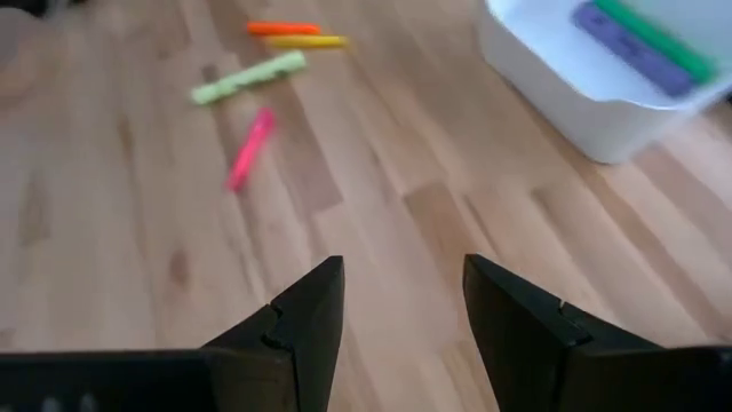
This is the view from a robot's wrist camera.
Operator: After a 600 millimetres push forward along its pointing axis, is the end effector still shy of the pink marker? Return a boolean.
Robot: false
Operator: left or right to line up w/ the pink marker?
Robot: left
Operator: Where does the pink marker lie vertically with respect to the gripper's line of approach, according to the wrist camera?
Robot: up by 3 millimetres
